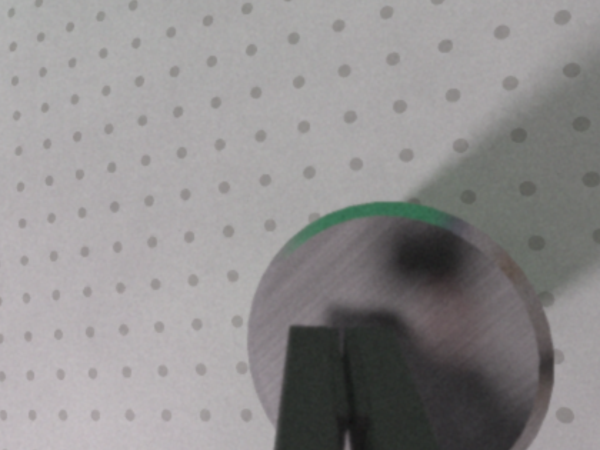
1. Range to the can seen at [436, 317], in cm? Roughly is fine. Leave out the unit.
10
2. Please determine whether the point at [417, 303] is closer to the camera than the point at [152, 355].
Yep.
3. Give me the range from the camera to the point at [50, 402]. (Unit: cm) Roughly is fine. Leave out the unit.
26
4. Tell me how far it is between the can seen at [436, 317] and the point at [23, 400]. (Unit: cm) Roughly is fine. Leave out the unit.
29
5. Less than 40cm between the lens and the point at [177, 109]?
Yep.
6. Is the point at [23, 400] in excess of 20cm from the lens?
Yep.
